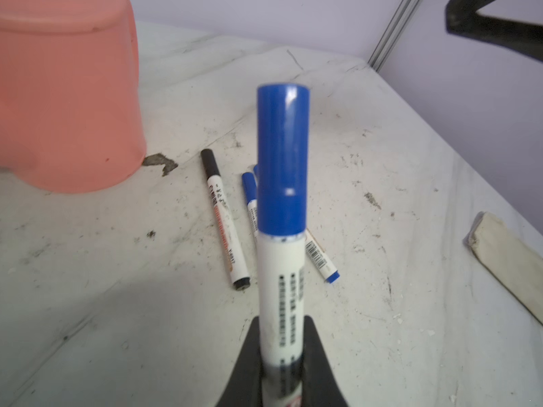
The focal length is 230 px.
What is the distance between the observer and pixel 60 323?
0.479 ft

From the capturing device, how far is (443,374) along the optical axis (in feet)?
0.646

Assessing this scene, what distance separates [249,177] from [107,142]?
0.388ft

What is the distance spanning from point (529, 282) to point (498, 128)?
324mm

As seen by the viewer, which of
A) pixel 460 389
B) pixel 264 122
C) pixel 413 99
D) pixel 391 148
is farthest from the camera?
pixel 413 99

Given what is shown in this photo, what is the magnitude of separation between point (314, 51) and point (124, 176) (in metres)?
0.506

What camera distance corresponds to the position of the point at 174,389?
5.66 inches

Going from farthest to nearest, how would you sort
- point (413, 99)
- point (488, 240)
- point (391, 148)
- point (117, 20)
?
1. point (413, 99)
2. point (391, 148)
3. point (488, 240)
4. point (117, 20)

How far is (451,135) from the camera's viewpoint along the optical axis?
52.7cm

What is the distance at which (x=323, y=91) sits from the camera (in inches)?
16.93

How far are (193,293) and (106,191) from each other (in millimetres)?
110

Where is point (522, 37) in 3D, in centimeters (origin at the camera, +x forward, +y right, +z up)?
(11.5, 13.6, 8.4)

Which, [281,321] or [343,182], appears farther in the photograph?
[343,182]

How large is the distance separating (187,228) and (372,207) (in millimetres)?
222

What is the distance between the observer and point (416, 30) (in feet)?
1.786

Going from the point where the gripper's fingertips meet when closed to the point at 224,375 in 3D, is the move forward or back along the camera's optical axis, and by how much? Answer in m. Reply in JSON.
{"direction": "forward", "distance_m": 0.060}

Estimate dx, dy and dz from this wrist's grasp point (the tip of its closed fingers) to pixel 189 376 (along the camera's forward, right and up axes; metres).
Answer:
(0.054, -0.056, -0.052)

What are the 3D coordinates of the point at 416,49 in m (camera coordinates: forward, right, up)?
(0.552, 0.369, 0.364)

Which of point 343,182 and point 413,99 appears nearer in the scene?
point 343,182

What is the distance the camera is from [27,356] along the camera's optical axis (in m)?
0.135

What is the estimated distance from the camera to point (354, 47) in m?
0.587

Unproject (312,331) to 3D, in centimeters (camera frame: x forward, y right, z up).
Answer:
(7.3, 1.3, -3.8)

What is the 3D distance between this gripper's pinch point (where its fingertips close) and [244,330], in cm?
8.9

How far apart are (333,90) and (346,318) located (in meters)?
0.397

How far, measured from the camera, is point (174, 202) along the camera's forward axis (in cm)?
21.2

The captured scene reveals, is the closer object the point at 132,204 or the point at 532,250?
the point at 132,204

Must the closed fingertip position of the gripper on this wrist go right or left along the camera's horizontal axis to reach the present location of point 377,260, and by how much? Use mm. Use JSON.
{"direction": "right", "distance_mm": 112}
